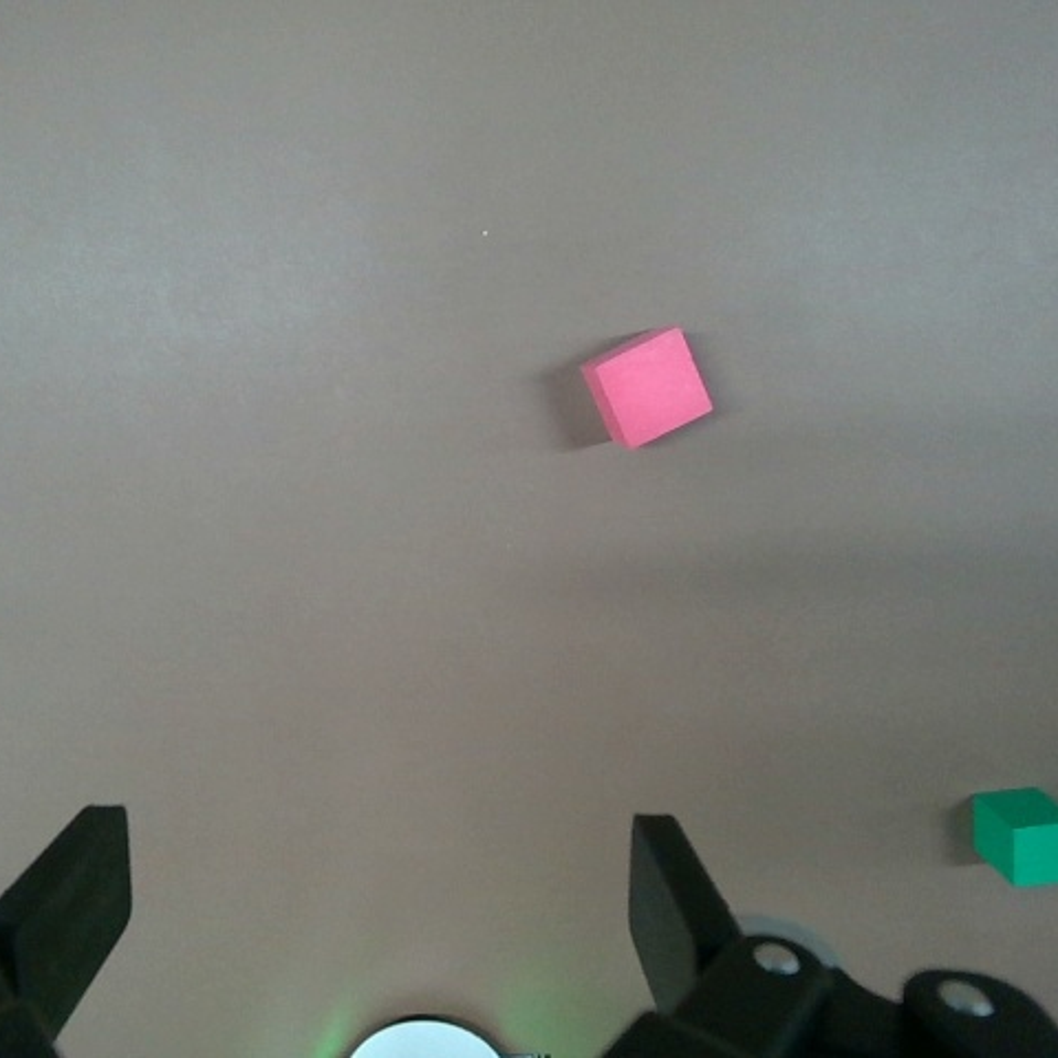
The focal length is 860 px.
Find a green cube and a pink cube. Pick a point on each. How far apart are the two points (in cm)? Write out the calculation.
Green cube: pixel (1028, 836), depth ≈ 62.5 cm
Pink cube: pixel (644, 384), depth ≈ 54.8 cm
Offset across the image ≈ 44.0 cm
Depth offset = 62.5 − 54.8 = 7.7 cm
Distance = √(offset across the image² + depth offset²) = √(44.0² + 7.7²) = 44.7 cm
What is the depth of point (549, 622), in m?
0.646
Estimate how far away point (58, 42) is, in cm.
56.6
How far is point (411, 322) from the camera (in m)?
0.601
